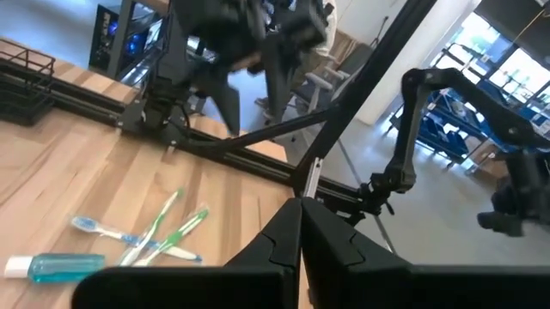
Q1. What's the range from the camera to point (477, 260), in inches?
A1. 112.3

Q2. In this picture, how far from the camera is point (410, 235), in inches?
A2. 102.6

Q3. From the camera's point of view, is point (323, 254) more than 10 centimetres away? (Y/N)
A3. N

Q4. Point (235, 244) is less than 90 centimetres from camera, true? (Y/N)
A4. Y

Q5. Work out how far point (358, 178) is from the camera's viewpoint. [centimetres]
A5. 299.2

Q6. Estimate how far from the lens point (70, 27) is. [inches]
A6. 100.9

